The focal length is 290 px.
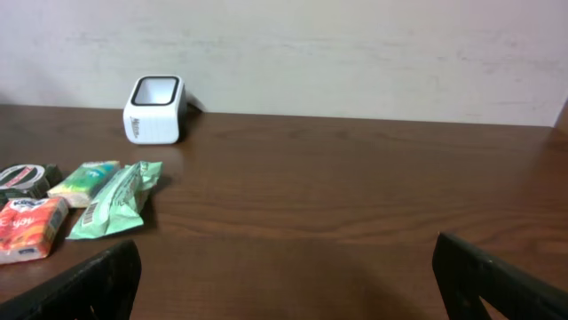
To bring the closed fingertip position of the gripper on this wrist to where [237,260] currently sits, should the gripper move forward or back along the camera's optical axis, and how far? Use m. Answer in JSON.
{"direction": "forward", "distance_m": 0.196}

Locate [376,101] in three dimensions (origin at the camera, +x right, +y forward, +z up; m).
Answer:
(0.197, 0.593, 0.117)

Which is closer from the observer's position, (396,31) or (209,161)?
(209,161)

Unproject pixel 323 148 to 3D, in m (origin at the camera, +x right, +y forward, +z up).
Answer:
(0.072, 0.494, 0.017)

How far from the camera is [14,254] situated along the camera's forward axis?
0.887ft

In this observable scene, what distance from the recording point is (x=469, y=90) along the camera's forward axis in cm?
57.3

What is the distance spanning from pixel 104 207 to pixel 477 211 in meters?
0.442

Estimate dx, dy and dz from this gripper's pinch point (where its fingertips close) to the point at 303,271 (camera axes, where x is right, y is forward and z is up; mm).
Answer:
(22, 188, -76)

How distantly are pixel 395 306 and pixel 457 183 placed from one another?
0.243 metres

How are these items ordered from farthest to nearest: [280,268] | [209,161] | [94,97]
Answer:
[94,97] > [209,161] > [280,268]

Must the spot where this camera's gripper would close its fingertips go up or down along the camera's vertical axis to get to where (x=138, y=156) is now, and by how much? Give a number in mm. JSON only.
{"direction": "up", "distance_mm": 38}

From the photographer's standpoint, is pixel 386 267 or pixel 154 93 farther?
pixel 154 93

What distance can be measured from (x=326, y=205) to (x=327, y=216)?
1.9 cm

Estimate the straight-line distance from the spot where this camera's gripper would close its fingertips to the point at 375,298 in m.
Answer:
0.206

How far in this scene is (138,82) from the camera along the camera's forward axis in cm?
51.0

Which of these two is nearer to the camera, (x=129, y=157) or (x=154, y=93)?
(x=129, y=157)

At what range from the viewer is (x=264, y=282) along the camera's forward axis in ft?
0.888

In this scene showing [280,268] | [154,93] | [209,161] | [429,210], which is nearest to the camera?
[280,268]

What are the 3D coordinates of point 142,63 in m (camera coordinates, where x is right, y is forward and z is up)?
(-0.279, 0.574, 0.191)

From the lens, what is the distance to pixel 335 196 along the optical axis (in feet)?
1.260

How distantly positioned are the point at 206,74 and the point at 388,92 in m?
0.370

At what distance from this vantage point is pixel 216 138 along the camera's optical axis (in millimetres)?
518

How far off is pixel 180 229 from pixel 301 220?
0.139 metres

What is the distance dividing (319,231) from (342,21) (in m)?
0.388

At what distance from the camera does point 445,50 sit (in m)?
0.537

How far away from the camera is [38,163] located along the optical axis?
1.427 ft

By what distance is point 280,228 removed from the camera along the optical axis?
0.332m
